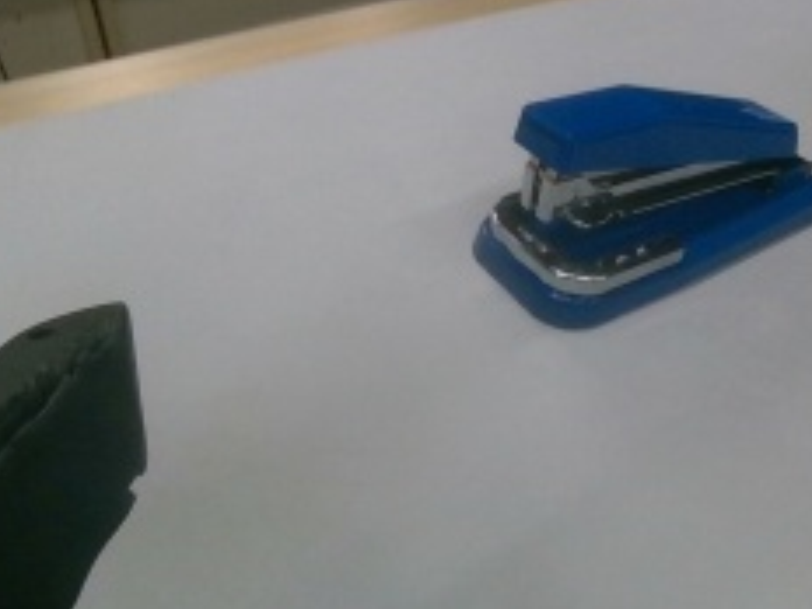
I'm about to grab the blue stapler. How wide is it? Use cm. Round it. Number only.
7
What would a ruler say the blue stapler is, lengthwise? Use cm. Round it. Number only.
11
